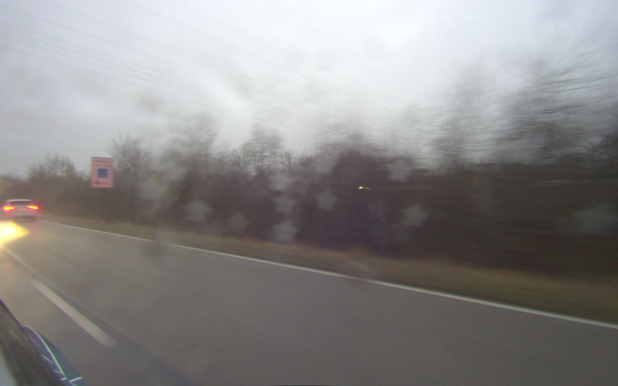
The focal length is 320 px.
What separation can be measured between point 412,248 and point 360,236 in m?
1.90

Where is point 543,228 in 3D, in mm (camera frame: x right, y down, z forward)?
(6041, 896, 8105)

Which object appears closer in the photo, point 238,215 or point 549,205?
point 549,205

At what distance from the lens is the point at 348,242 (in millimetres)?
10848

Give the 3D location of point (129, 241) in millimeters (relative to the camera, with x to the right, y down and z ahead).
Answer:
(-6545, 1791, 12044)

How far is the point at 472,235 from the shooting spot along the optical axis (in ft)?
29.9

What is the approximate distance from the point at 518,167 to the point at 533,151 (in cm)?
201

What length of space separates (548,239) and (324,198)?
24.1 ft

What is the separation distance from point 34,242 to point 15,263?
5.04 metres

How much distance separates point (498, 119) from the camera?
31.1 ft

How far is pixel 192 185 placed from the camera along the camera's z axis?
65.4 ft

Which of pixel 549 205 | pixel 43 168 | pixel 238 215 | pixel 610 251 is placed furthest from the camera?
pixel 43 168

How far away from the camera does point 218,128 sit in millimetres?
21746

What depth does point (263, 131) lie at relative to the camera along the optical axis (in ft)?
75.5

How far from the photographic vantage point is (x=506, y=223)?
8279mm

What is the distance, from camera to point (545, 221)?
25.3 feet

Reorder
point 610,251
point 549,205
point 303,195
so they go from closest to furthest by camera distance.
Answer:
point 610,251 → point 549,205 → point 303,195

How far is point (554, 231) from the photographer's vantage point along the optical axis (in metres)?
7.54

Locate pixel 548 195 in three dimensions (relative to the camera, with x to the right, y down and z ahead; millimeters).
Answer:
(6254, 82, 8231)

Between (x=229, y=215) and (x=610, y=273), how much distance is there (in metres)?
13.9

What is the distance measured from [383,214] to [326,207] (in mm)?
2612

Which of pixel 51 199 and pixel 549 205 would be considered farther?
pixel 51 199
